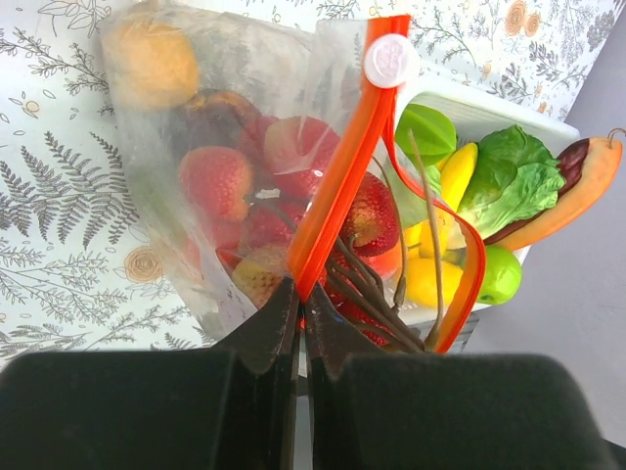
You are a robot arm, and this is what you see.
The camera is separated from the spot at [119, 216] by 33.6 centimeters.
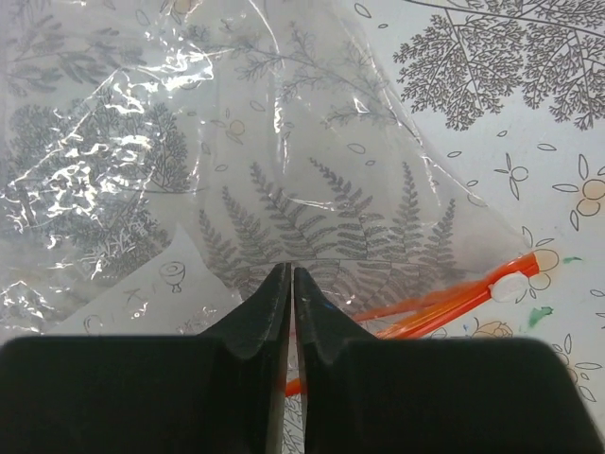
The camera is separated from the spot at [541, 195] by 16.3 centimeters.
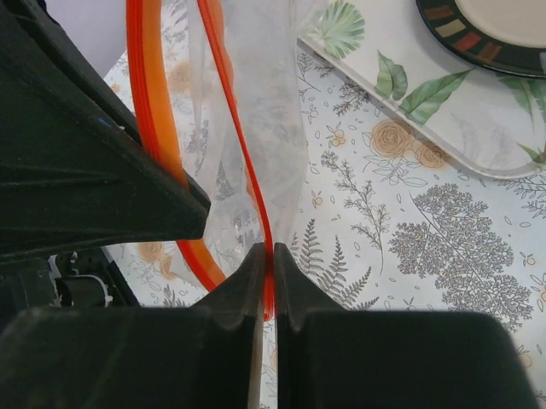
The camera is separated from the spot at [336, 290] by 32.0 centimeters.
